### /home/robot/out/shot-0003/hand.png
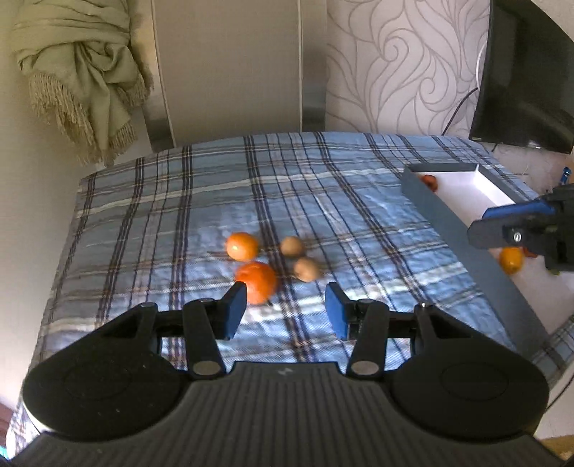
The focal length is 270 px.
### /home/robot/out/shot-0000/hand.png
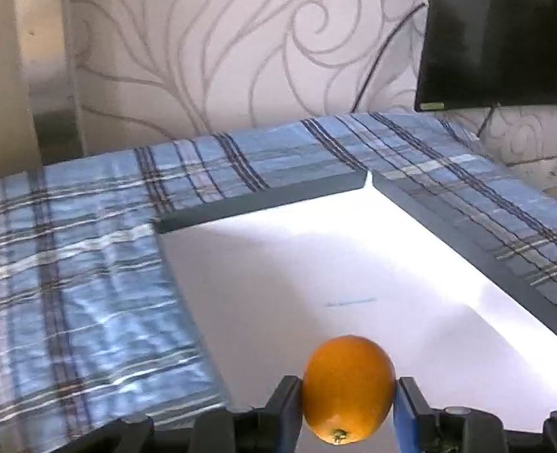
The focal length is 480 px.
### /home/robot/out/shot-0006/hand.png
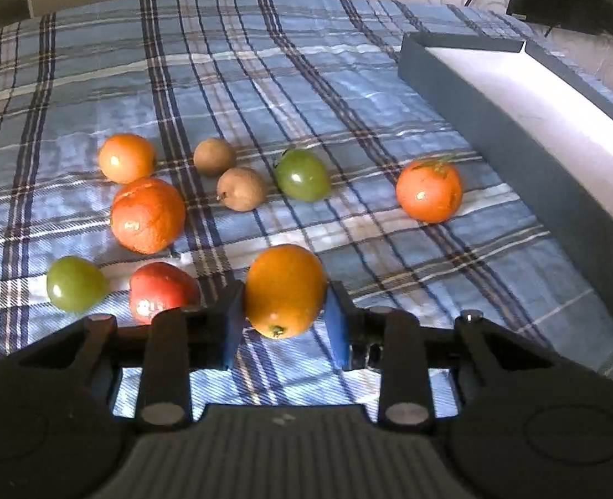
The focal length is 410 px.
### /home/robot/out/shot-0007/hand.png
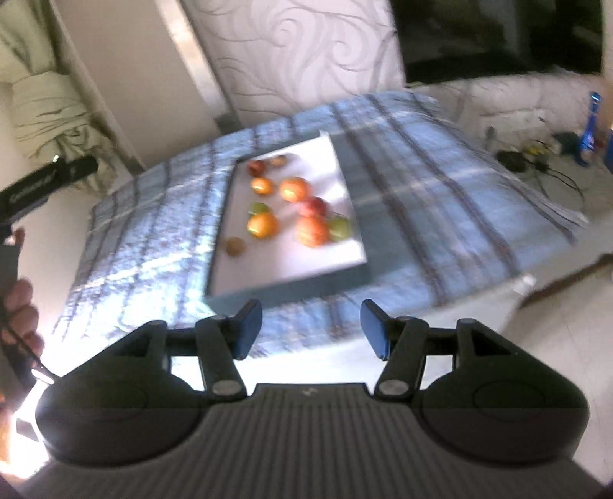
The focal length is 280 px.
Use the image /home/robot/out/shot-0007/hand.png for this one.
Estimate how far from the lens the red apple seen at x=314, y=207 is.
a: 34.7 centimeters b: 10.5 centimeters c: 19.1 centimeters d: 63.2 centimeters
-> a: 34.7 centimeters
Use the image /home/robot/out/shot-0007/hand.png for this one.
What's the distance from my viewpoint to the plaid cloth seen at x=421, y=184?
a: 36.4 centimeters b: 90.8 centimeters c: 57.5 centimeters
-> a: 36.4 centimeters
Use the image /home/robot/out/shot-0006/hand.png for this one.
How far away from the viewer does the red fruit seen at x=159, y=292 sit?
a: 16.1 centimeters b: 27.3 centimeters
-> a: 16.1 centimeters
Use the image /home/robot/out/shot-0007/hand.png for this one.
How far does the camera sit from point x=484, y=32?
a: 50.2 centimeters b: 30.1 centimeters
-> a: 50.2 centimeters
